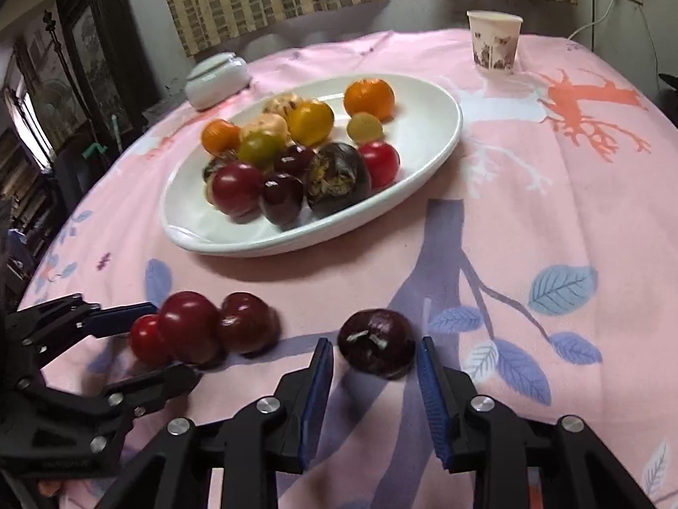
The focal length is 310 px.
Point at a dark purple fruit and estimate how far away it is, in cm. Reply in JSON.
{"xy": [375, 340], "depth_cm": 12.2}
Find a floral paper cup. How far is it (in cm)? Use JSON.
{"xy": [494, 32], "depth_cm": 26.4}
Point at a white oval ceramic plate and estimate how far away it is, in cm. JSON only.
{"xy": [425, 126], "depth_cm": 22.7}
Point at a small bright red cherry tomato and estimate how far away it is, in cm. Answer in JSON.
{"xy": [381, 155], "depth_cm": 17.7}
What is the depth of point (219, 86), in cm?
44.2
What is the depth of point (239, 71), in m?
0.46
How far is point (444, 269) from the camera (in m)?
0.15
